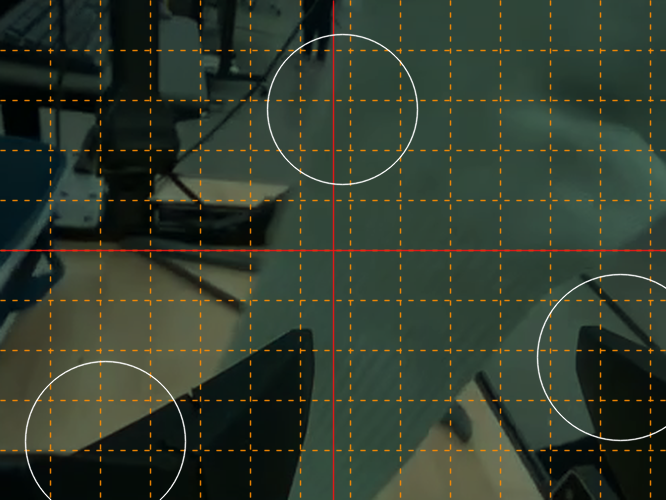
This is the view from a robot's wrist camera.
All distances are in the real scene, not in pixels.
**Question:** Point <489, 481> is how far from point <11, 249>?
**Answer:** Straight line: 0.429 metres.

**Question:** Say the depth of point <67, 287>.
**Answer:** It's roughly 0.561 metres from the lens.

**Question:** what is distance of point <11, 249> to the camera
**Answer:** Around 0.398 metres.

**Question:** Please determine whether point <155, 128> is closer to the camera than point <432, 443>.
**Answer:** no

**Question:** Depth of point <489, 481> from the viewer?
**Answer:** 0.446 metres, roughly.

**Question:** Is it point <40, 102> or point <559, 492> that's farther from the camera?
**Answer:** Farther: point <40, 102>

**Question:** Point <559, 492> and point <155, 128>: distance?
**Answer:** 0.544 metres

